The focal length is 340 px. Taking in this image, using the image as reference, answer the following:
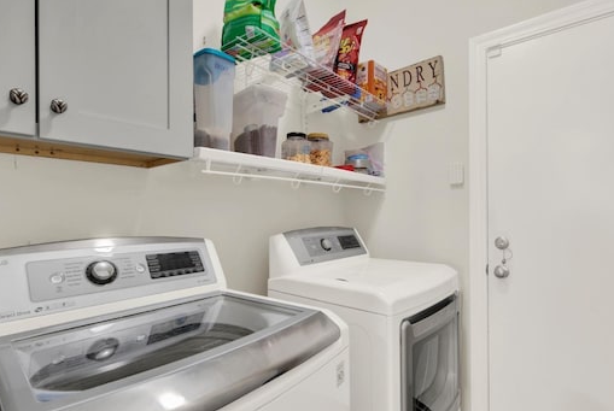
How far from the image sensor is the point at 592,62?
1497 mm

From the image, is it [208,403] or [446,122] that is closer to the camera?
[208,403]

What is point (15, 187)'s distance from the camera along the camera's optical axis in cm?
106

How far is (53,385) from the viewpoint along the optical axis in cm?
62

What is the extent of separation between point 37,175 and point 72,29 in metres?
0.50

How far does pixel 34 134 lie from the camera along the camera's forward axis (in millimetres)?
816

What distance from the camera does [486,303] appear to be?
1.74m

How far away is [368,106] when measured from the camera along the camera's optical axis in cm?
206

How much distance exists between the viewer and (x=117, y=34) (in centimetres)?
95

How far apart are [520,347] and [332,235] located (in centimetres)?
111

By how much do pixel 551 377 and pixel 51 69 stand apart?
2.24 meters

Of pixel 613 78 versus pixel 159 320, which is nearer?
pixel 159 320

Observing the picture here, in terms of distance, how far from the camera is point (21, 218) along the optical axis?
3.50ft

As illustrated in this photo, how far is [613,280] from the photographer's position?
141 centimetres

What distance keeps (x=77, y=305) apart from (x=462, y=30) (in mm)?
2157

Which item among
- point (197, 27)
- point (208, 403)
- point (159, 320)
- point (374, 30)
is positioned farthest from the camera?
point (374, 30)

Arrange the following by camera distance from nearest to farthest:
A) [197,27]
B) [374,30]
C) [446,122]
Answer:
[197,27] < [446,122] < [374,30]

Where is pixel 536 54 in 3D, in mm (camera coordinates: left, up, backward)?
(-1138, 744, -1641)

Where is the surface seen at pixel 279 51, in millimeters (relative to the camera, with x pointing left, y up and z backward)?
(115, 660, -1469)

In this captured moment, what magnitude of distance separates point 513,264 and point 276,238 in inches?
47.7

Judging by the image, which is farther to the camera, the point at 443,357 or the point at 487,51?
the point at 487,51

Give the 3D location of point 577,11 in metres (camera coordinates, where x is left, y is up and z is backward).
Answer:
(-1.25, 0.90, -1.53)

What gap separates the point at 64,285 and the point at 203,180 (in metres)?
0.74
